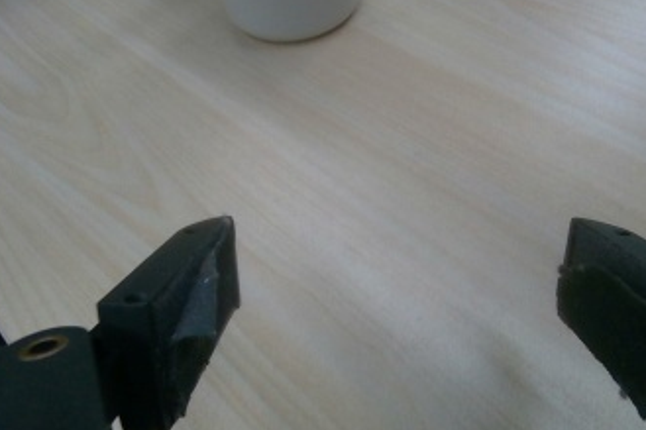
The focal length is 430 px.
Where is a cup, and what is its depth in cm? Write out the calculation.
Position in the image: (287, 4)
Endpoints: (226, 8), (356, 8)
Apparent size = 356 - 226 = 130 px
Actual size ≈ 6.4 cm
Depth = focal length · actual size / apparent size = 430 · 6.4 / 130 = 21.2 cm
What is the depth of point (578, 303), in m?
0.089
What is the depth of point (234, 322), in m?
0.134
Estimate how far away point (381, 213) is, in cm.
15.2
